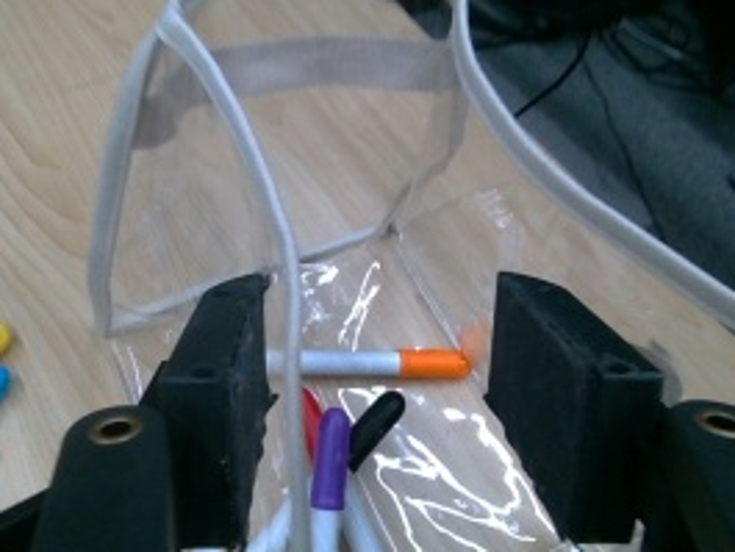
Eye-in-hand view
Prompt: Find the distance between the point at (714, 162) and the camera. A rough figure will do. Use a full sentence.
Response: Along the camera's viewing axis, the point at (714, 162) is 158 cm out.

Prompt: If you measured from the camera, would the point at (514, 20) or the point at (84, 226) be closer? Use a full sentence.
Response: Between the point at (514, 20) and the point at (84, 226), the lens is nearest to the point at (84, 226).

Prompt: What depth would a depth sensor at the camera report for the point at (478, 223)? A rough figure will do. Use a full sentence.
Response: From the lens, the point at (478, 223) is about 44 cm away.

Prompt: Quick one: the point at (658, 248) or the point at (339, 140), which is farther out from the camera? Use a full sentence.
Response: Out of the point at (339, 140) and the point at (658, 248), the one further from the camera is the point at (339, 140).

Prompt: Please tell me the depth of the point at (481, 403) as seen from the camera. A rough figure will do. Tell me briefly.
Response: The depth of the point at (481, 403) is 37 cm.

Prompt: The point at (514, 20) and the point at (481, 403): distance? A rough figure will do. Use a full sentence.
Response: The distance separating the point at (514, 20) and the point at (481, 403) is roughly 159 cm.

